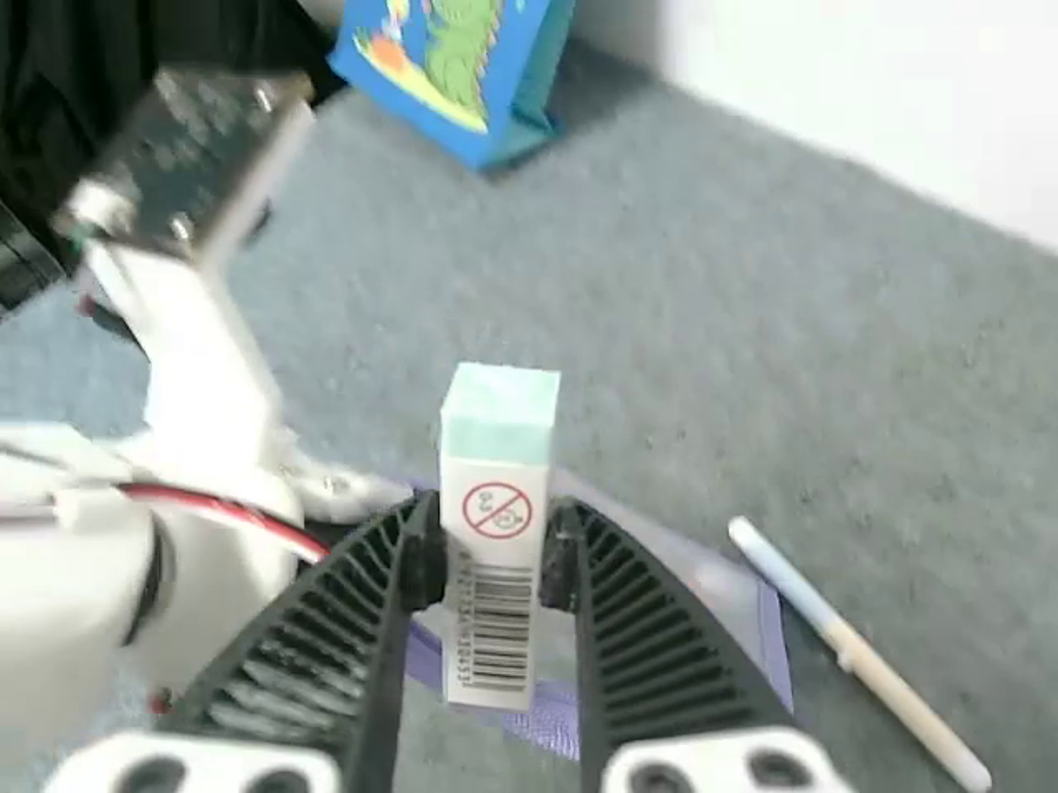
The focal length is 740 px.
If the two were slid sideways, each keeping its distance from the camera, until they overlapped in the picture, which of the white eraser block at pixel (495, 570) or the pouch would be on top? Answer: the white eraser block
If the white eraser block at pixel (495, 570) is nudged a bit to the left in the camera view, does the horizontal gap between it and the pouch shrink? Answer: no
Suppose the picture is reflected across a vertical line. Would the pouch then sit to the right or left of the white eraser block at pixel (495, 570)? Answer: left
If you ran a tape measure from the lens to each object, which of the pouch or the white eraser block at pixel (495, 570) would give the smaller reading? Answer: the white eraser block
